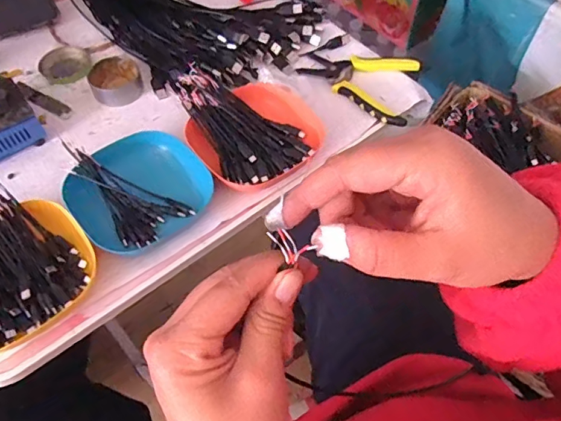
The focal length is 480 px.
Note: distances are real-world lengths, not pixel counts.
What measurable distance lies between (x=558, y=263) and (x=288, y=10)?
1.811ft

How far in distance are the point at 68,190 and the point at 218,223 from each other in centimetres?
15.7

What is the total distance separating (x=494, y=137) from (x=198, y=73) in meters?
0.396

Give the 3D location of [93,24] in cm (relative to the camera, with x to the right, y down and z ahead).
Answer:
(-26.8, -26.7, 68.5)

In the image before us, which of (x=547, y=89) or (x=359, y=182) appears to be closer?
(x=359, y=182)

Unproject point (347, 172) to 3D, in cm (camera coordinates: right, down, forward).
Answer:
(3.0, -1.7, 21.6)

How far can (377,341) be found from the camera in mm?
567

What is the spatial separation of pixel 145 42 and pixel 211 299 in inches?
20.50

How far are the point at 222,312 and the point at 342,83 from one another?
0.441 m

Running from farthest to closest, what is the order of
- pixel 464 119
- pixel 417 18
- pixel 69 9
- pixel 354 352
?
1. pixel 417 18
2. pixel 69 9
3. pixel 464 119
4. pixel 354 352

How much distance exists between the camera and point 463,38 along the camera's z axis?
84.6cm

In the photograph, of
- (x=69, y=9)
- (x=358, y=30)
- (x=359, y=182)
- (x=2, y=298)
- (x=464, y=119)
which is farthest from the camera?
(x=358, y=30)

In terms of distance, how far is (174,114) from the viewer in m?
0.587

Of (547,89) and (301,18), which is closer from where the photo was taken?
(301,18)

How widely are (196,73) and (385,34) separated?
2.195 ft

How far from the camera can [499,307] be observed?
0.829 feet

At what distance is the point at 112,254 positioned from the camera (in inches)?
18.28

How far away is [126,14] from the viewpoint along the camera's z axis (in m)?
0.663

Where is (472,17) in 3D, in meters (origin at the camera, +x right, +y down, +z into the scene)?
(0.320, -0.322, 0.799)

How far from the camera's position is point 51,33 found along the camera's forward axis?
0.677 meters

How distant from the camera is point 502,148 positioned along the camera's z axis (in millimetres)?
636

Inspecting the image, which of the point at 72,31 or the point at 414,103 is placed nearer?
the point at 414,103

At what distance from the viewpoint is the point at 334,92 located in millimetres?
604
